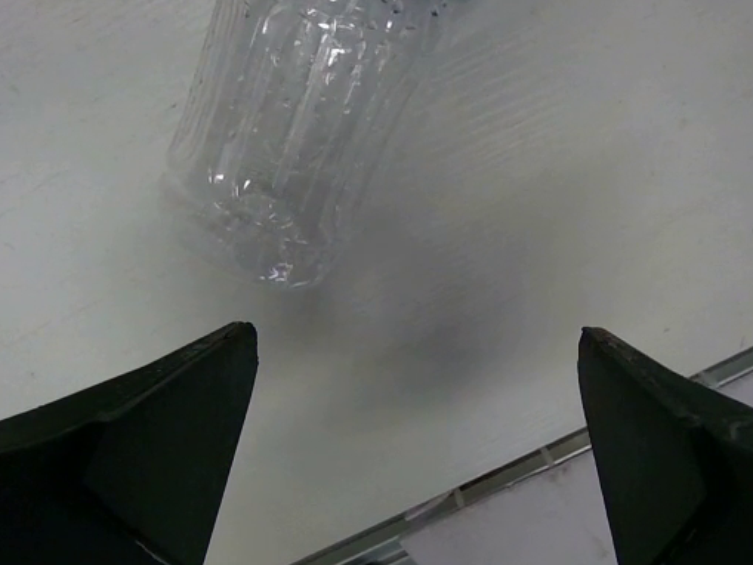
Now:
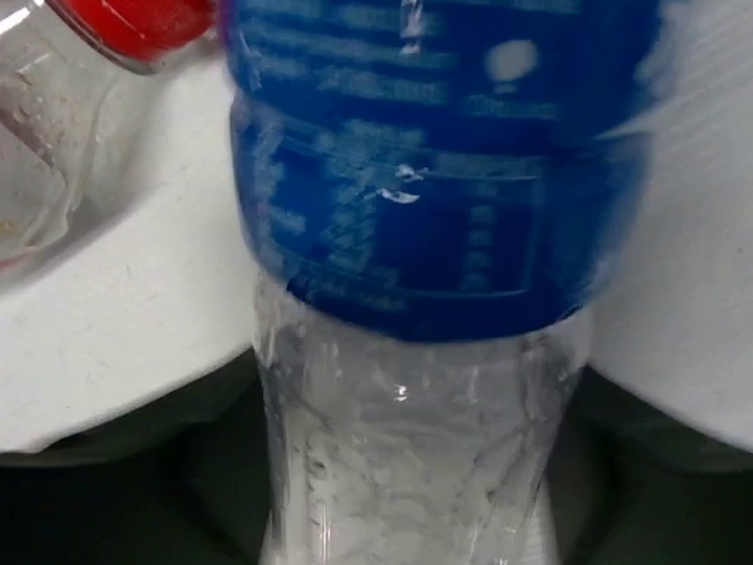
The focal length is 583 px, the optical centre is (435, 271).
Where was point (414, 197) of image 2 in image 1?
out of view
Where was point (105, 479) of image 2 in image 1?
on the gripper
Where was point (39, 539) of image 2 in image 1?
on the gripper
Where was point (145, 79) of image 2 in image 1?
out of view
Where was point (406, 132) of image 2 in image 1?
out of view
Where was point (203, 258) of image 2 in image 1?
out of view
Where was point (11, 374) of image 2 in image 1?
out of view
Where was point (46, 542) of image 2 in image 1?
on the gripper
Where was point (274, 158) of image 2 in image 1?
out of view
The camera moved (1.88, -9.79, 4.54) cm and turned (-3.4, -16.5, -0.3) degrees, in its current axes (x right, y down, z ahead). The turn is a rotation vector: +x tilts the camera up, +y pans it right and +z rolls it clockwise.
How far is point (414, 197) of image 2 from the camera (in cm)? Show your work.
Same point in image 1: out of view, so can't triangulate
Depth ≈ 9.2 cm
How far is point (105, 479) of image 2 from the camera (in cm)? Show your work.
Same point in image 1: it moves with the camera, so can't triangulate
Depth ≈ 6.0 cm
